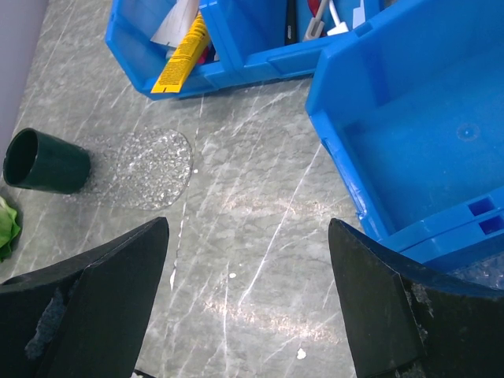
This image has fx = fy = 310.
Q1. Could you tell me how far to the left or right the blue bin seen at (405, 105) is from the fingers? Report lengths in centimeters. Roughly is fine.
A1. right 15

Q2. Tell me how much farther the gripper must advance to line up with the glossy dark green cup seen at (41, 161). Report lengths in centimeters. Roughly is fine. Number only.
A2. 22

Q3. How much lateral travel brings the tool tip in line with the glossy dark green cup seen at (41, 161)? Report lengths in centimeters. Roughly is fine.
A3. left 30

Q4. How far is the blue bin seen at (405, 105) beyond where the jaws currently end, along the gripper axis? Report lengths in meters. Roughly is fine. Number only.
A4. 0.17

